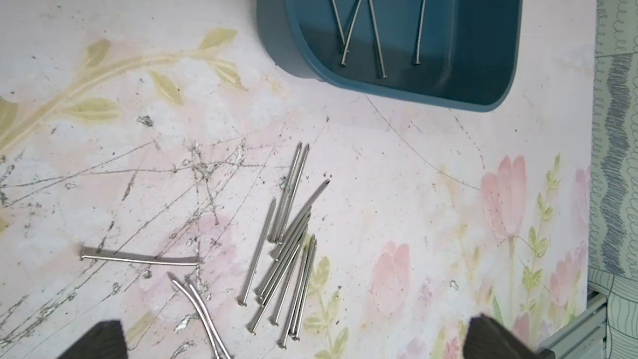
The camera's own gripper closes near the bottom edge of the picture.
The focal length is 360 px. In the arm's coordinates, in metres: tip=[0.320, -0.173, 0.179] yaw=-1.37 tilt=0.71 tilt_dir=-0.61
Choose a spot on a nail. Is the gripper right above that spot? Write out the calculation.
Nail: pixel (242, 297)
Going straight down, the gripper lands at: (160, 220)
Error right in the picture: about 0.058 m
Error up in the picture: about -0.060 m
Picture right, in the arm's axes = (cos(yaw), sin(yaw)) = (cos(-1.37), sin(-1.37)) = (0.199, -0.980)
Picture up, in the arm's axes = (-sin(yaw), cos(yaw)) = (0.980, 0.199)
Move = error right * picture right + error up * picture up = 0.058 * (0.199, -0.980) + (-0.060) * (0.980, 0.199) = (-0.047, -0.069) m
Target = tip + move = (0.320, -0.173) + (-0.047, -0.069) = (0.273, -0.242) m
Distance to move = sqrt((-0.047)^2 + (-0.069)^2) = 0.083 m
Lined up (within 0.02 m)? 0.083 >= 0.02, so no
